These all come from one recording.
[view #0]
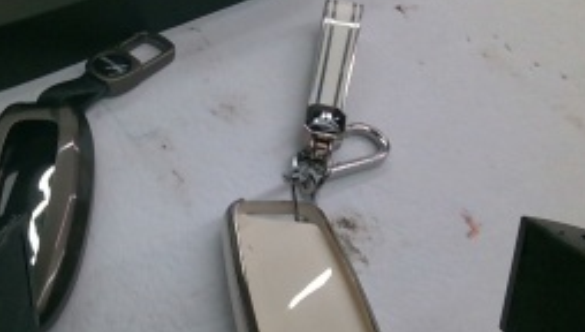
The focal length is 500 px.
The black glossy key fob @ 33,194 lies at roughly 156 mm from the camera.
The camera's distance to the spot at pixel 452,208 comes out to 207 mm.
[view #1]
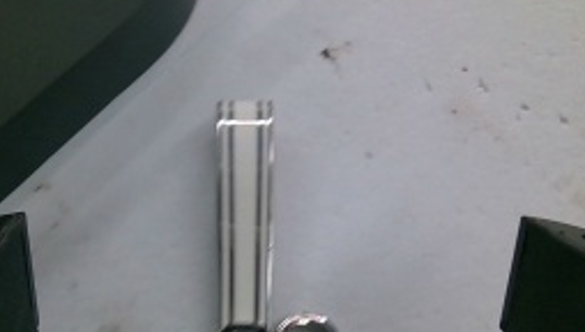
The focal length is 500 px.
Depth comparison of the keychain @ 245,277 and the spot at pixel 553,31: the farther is the spot at pixel 553,31.
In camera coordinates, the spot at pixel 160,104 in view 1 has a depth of 177 mm.
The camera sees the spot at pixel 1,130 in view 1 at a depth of 134 mm.
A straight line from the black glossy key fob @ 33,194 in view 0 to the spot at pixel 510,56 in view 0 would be 240 mm long.
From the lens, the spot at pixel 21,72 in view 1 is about 173 mm away.
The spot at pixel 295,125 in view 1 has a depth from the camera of 182 mm.
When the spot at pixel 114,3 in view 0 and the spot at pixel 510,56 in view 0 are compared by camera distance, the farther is the spot at pixel 510,56 in view 0.
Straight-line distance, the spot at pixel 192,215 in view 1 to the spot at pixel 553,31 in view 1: 161 mm.
